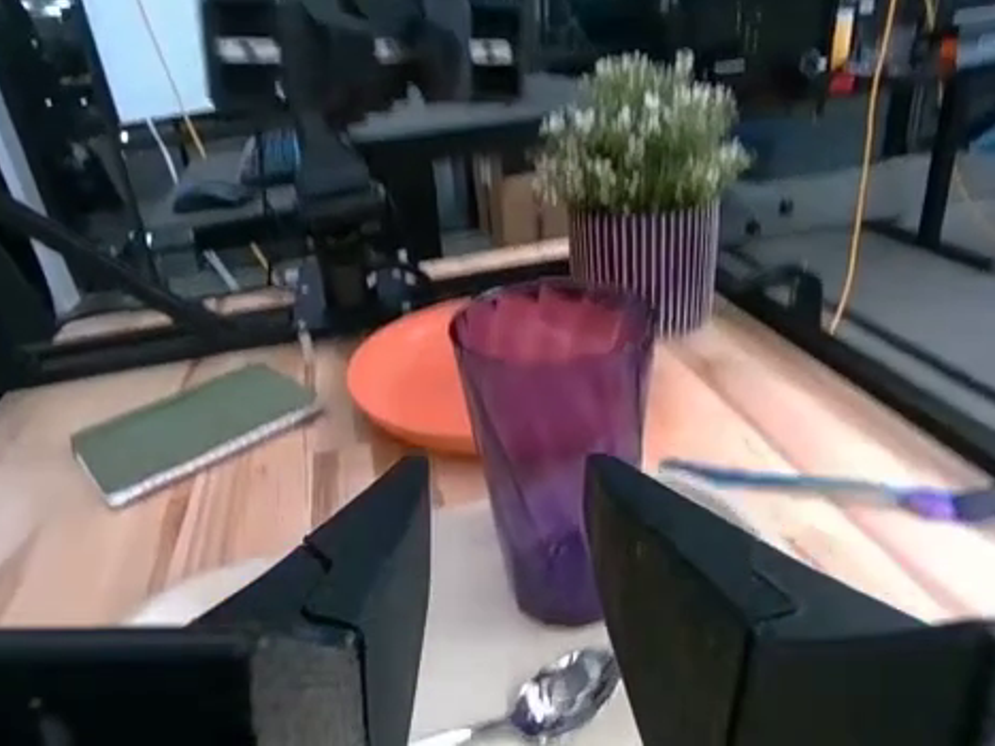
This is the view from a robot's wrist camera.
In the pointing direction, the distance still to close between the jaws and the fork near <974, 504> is 24 centimetres.
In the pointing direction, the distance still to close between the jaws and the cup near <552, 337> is 22 centimetres.
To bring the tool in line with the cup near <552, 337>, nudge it right.
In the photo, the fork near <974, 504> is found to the right of the gripper.
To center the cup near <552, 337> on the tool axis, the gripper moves 4 centimetres to the right and 5 centimetres down.
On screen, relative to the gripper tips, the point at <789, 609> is lower.
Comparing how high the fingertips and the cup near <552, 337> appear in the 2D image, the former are lower.
